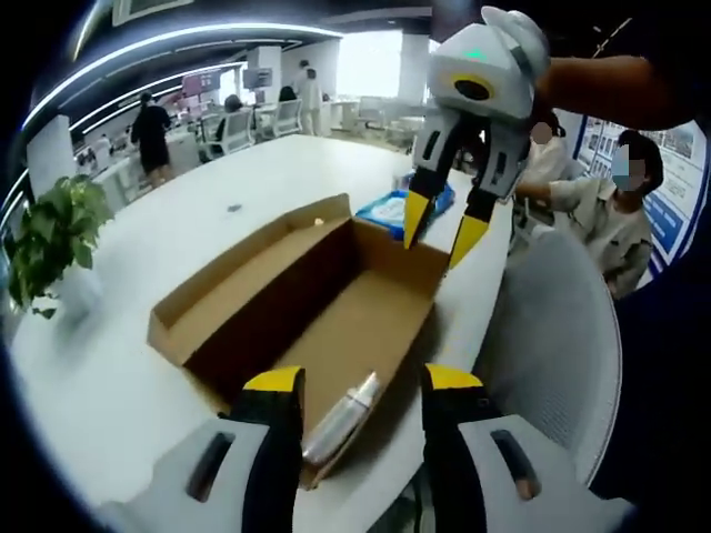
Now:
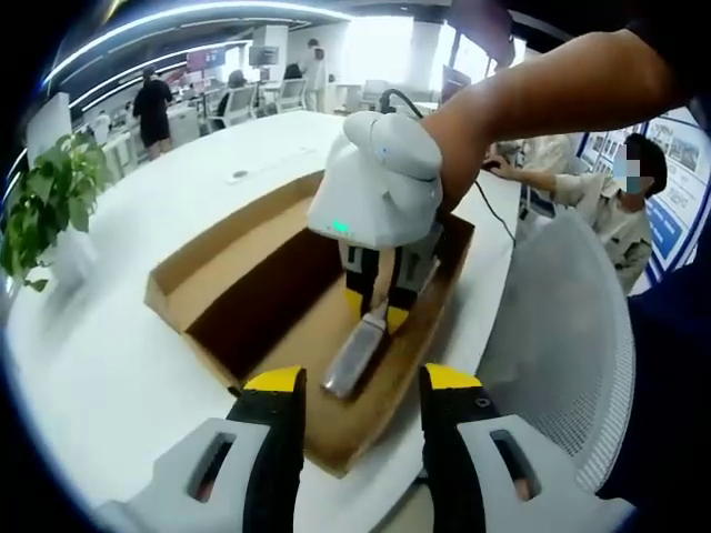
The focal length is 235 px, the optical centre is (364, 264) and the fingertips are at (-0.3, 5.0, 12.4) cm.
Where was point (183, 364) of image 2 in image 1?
[181, 396]
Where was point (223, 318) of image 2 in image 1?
[220, 348]
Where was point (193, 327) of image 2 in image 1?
[191, 360]
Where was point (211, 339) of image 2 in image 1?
[207, 371]
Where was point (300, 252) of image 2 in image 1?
[295, 279]
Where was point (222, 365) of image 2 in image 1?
[217, 396]
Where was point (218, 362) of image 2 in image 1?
[213, 393]
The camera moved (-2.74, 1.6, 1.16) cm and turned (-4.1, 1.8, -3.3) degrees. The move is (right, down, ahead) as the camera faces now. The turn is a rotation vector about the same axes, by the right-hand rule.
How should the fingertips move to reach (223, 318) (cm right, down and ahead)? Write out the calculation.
Match in image 1: (220, 348)
Lens distortion: too large to triangulate
Depth ≈ 17.6 cm
Right of the camera ≈ -12.3 cm
Down from the camera ≈ 4.7 cm
Offset = (right, down, depth) − fingertips = (-12.3, 4.7, 17.6) − (-0.3, 5.0, 12.4) = (-12.0, -0.3, 5.2) cm
If I closed now, would that point be between the fingertips? no
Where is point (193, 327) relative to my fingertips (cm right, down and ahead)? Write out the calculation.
Match in image 1: (191, 360)
Lens distortion: too large to triangulate
Depth ≈ 14.7 cm
Right of the camera ≈ -13.7 cm
Down from the camera ≈ 5.0 cm
Offset = (right, down, depth) − fingertips = (-13.7, 5.0, 14.7) − (-0.3, 5.0, 12.4) = (-13.4, 0.0, 2.3) cm
If I closed now, would that point be between the fingertips? no
